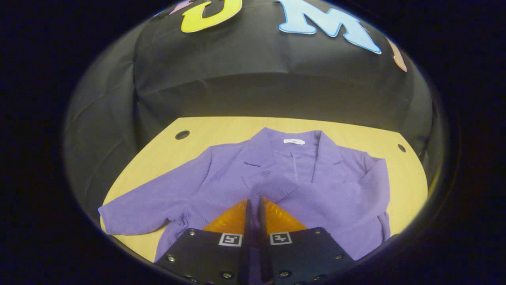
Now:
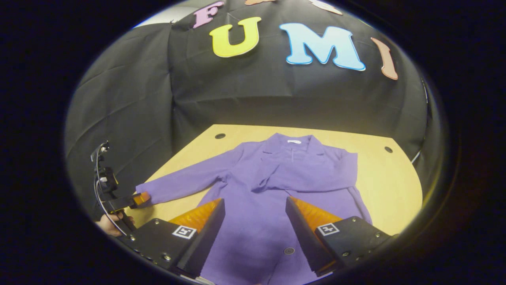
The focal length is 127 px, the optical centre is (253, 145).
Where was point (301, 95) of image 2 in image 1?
[300, 73]
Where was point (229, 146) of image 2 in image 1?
[192, 153]
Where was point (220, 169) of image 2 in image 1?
[174, 200]
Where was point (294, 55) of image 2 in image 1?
[290, 23]
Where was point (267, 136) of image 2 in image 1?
[251, 134]
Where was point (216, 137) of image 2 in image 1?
[176, 136]
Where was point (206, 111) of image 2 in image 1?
[169, 101]
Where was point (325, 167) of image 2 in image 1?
[350, 187]
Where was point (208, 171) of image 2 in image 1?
[159, 201]
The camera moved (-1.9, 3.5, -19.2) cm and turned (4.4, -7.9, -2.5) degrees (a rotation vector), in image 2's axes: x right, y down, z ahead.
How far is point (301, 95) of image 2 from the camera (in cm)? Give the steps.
Same point in image 1: (300, 73)
Lens distortion: too large to triangulate
Estimated depth ~ 49.1 cm
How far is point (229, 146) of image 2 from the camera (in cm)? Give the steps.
Same point in image 1: (192, 153)
Lens distortion: too large to triangulate
Estimated depth ~ 51.3 cm
